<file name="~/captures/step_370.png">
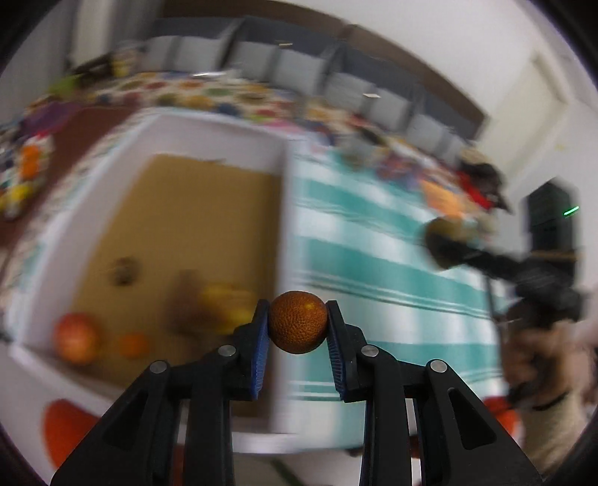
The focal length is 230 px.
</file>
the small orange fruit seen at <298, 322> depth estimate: 10.6 centimeters
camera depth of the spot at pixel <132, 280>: 26.3 centimeters
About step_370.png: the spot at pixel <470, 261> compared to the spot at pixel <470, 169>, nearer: the spot at pixel <470, 261>
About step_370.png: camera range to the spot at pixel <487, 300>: 52.2 centimeters
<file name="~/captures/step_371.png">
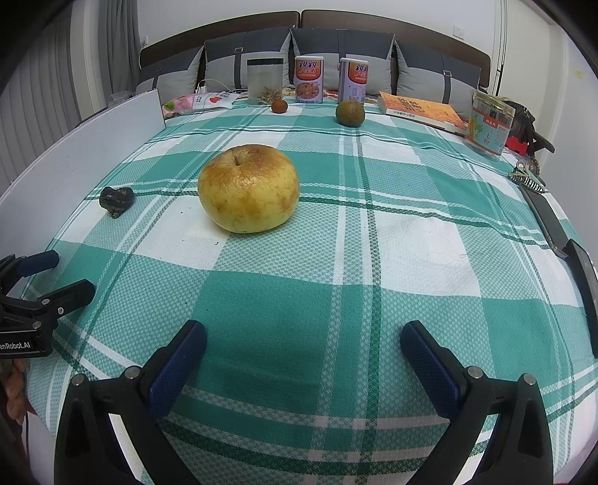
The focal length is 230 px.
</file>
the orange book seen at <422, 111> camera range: 38.8 centimeters
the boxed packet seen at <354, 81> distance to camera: 38.7 centimeters
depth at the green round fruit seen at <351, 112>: 30.1 centimeters
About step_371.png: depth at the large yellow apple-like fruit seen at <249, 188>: 12.2 centimeters
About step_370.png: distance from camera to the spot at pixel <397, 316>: 38.4 centimeters
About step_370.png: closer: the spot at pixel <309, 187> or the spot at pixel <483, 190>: the spot at pixel <309, 187>
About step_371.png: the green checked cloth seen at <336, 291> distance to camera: 12.6 centimeters
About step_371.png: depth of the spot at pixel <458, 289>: 12.4 centimeters
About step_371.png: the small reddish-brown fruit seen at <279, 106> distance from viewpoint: 36.6 centimeters
